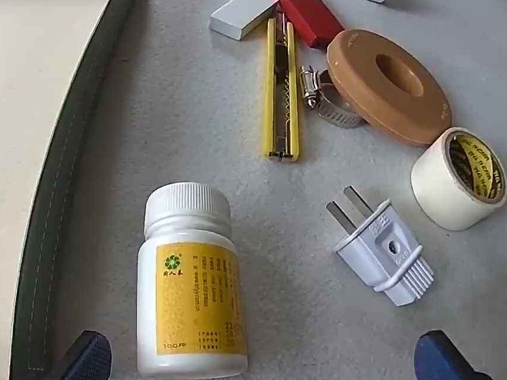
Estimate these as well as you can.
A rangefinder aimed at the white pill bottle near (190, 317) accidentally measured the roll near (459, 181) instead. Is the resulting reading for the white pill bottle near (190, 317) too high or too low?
too high

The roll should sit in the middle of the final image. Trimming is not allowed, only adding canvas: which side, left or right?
right

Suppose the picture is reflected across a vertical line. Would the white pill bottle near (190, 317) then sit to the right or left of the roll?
right

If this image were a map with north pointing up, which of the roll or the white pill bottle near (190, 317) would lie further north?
the roll

